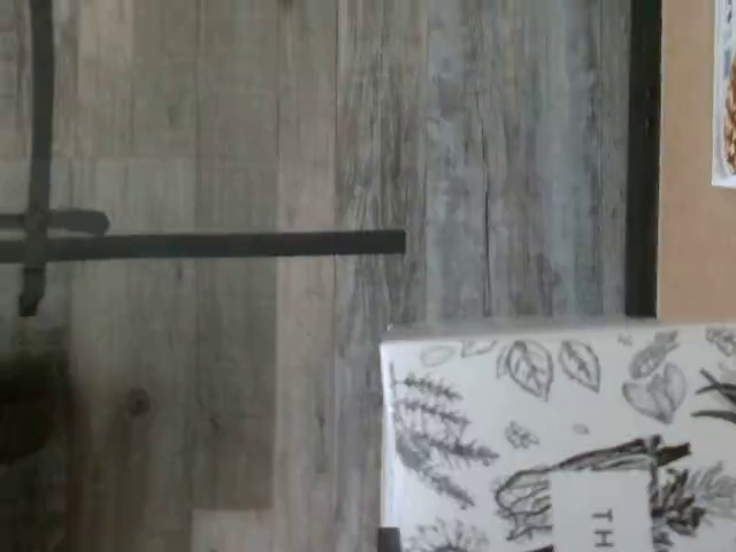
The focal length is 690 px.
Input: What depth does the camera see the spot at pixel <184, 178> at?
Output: 55.6 centimetres
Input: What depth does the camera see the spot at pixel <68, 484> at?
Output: 55.5 centimetres
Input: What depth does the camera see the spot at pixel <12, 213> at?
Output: 56.3 centimetres
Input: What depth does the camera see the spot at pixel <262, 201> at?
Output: 55.1 centimetres
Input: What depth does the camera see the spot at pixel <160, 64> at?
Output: 56.0 centimetres
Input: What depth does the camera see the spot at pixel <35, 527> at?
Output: 55.5 centimetres
